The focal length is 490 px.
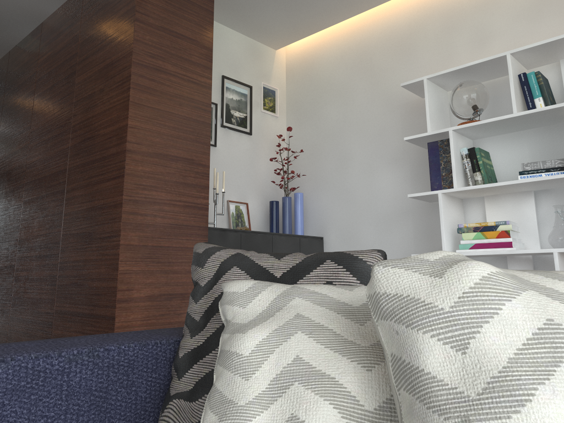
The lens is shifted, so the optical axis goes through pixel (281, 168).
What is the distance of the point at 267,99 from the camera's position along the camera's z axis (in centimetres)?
406

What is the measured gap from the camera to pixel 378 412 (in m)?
0.57

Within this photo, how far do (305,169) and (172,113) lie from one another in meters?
1.47

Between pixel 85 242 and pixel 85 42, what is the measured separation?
4.28 feet

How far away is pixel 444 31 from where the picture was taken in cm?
330

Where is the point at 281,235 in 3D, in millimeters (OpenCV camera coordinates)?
(-2, 468, 3382)

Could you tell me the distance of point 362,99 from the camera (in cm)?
367

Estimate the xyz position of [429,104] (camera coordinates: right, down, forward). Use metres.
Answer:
(0.90, -0.39, 2.96)

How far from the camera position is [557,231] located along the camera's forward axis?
2.42m

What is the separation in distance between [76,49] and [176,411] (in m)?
2.91

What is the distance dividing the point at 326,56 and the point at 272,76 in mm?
492

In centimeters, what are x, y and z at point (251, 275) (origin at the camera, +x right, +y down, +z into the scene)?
(-6, 21, 94)

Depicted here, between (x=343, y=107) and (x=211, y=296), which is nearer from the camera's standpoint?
(x=211, y=296)

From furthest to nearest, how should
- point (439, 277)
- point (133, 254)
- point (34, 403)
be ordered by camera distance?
1. point (133, 254)
2. point (34, 403)
3. point (439, 277)

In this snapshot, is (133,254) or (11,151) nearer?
(133,254)

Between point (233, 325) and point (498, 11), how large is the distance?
299cm

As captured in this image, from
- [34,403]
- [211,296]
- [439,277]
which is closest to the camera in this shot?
[439,277]

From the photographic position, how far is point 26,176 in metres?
3.46

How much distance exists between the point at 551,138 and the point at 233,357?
2631 millimetres

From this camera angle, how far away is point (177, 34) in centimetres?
291

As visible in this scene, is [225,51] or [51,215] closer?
[51,215]

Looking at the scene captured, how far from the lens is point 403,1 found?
3558mm

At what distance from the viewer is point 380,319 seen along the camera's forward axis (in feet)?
1.89
